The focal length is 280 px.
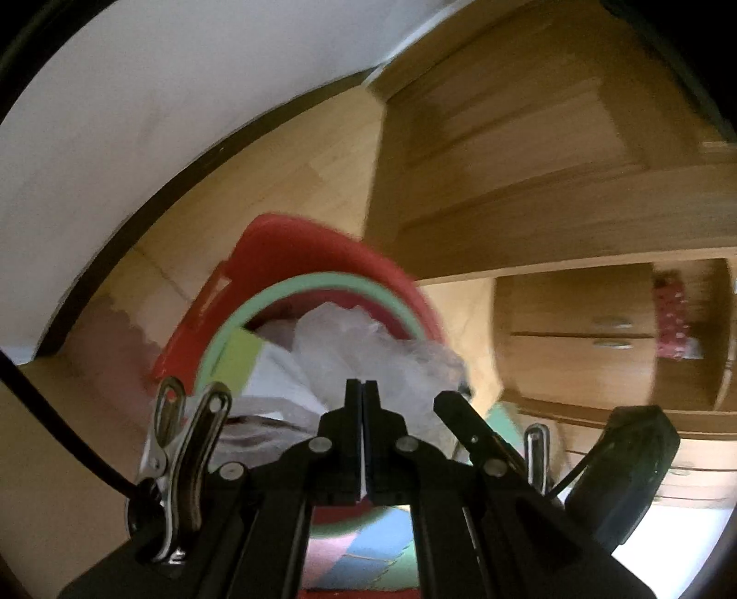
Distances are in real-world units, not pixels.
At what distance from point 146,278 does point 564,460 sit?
2.071 m

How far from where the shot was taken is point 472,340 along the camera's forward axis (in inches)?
43.63

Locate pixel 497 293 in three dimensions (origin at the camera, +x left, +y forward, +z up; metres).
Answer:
(-0.630, 1.155, 0.097)

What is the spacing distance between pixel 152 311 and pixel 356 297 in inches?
21.58

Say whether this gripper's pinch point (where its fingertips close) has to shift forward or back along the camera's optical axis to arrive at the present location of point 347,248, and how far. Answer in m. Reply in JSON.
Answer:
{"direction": "forward", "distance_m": 0.112}

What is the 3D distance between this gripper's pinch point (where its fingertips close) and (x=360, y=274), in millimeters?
148

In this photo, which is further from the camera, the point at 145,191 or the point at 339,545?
the point at 339,545

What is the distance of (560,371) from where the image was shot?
35.90 inches

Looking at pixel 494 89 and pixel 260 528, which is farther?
pixel 494 89

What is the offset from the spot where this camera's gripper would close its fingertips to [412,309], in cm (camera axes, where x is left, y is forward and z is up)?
(-5.7, 15.6, 4.0)

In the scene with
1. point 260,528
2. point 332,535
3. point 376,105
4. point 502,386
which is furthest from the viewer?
point 502,386

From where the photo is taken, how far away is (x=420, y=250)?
0.590 m

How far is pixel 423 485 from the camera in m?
0.063

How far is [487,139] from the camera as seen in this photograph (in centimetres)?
45.8

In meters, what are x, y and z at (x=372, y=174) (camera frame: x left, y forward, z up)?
(-0.052, 0.854, 0.463)

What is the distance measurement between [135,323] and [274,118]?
0.636m

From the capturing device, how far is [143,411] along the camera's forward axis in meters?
0.501

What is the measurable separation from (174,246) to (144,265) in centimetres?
8.8

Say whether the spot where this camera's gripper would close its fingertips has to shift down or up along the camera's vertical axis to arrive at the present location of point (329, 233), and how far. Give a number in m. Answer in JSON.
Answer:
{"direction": "up", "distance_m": 0.105}

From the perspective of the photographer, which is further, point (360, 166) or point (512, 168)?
point (360, 166)

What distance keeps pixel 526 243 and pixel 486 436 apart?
0.390 meters

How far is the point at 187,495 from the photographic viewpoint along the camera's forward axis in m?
0.054

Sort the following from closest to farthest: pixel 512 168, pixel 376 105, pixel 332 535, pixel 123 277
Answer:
pixel 332 535, pixel 512 168, pixel 123 277, pixel 376 105

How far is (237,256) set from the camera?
0.246 m

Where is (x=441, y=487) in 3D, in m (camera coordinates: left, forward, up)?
(-0.022, 0.062, -0.045)

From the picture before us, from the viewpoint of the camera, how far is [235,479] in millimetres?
63

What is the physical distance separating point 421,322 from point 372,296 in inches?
2.69
